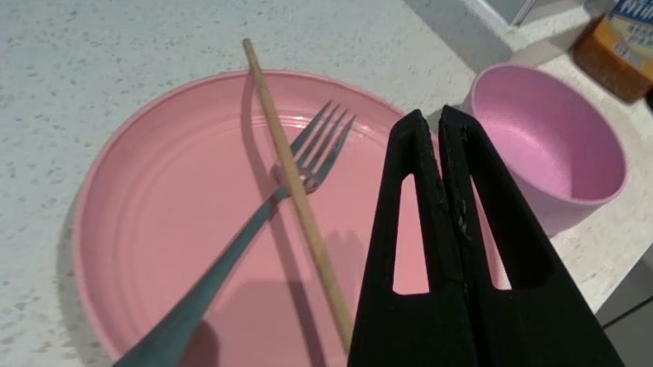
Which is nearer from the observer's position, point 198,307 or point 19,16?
point 198,307

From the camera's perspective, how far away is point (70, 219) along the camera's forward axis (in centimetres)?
25.5

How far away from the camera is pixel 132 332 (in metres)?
0.222

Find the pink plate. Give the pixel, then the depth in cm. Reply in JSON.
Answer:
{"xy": [150, 214], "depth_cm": 25.9}

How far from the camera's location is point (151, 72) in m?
0.316

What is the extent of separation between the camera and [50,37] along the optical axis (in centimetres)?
31.0

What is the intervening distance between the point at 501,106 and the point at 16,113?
0.274 meters

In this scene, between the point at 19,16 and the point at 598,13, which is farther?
the point at 598,13

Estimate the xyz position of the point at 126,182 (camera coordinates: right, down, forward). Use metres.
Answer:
(-0.092, -0.001, 0.265)

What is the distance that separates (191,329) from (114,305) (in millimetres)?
30

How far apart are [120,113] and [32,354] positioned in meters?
0.125

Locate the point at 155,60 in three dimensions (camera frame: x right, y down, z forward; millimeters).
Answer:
(-97, -71, 321)

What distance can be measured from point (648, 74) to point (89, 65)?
40.7 cm

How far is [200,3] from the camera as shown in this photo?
36.1 cm

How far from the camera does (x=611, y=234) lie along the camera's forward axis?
0.350 metres

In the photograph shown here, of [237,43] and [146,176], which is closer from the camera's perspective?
[146,176]

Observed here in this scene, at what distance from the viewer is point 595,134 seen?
0.319 m

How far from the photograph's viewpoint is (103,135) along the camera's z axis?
0.283m

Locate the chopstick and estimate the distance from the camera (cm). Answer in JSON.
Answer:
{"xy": [295, 197], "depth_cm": 26.0}
